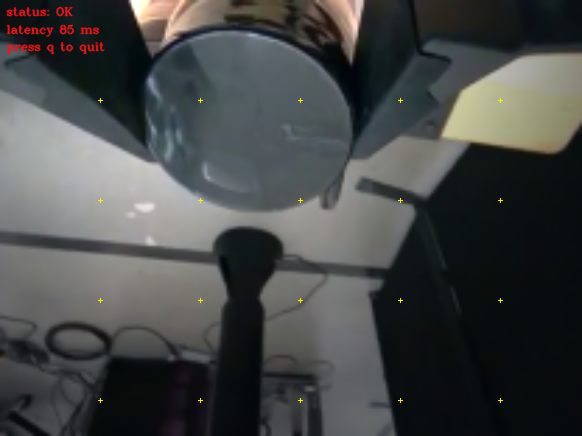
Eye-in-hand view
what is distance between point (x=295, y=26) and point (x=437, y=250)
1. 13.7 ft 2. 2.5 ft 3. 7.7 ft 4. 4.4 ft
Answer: 4
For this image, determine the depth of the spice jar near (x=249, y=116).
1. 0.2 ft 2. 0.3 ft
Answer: 2
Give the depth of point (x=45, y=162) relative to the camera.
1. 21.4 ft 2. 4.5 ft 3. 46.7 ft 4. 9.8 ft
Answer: 2
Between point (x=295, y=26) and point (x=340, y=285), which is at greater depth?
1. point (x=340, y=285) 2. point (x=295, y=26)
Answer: 1
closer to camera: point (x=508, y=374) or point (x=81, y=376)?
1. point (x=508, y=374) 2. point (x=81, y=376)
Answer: 1
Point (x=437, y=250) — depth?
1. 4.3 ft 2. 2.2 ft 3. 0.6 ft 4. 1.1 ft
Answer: 1
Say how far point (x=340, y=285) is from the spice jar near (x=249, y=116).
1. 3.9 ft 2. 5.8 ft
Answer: 2
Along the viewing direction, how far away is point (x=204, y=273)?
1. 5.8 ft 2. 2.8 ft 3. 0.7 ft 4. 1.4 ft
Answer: 1
